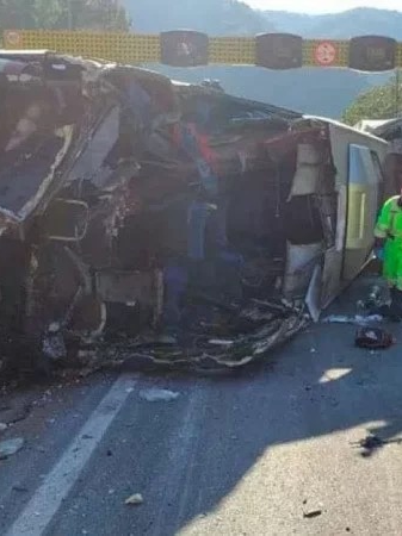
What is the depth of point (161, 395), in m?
5.299
